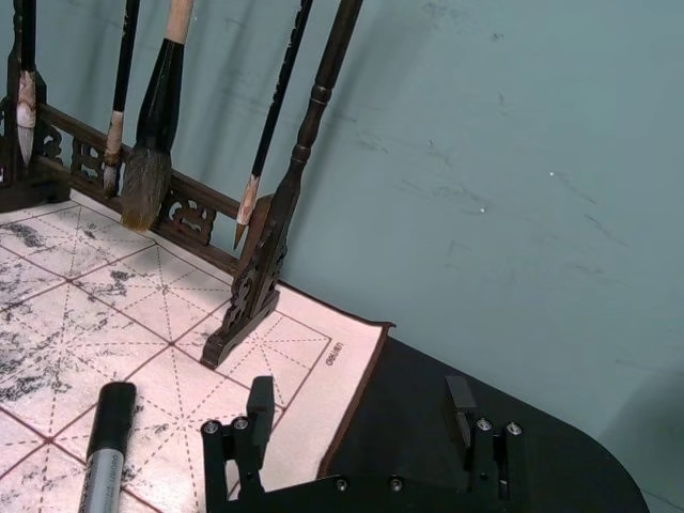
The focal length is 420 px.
How far away from the viewer does point (103, 162) sit? Roughly is fine.

34 cm

Measure the straight-line distance from point (546, 77) to point (668, 98). Roughly is fine.

9 cm

What's the depth of point (668, 98) in this frame? Roughly is fine.

31 cm

the depth at point (332, 378)? Roughly is fine.

34 cm

